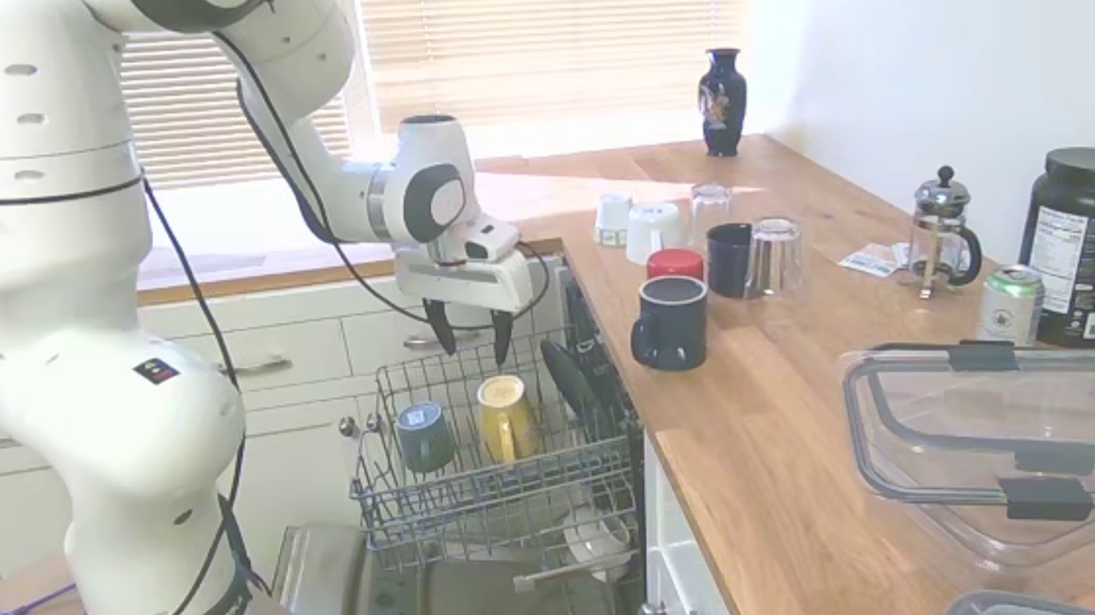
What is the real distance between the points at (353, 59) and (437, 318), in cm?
44.3
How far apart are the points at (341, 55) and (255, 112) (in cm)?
12.3
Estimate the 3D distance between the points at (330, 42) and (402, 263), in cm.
41.2
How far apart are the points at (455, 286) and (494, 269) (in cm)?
8.4
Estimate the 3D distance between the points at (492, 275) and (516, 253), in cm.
4.1
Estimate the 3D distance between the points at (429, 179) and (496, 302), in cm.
20.9
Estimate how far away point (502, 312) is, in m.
1.017
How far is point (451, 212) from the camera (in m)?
0.897
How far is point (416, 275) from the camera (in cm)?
104.3
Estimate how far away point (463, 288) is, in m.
1.016
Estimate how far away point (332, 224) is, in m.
0.884
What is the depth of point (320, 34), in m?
0.671
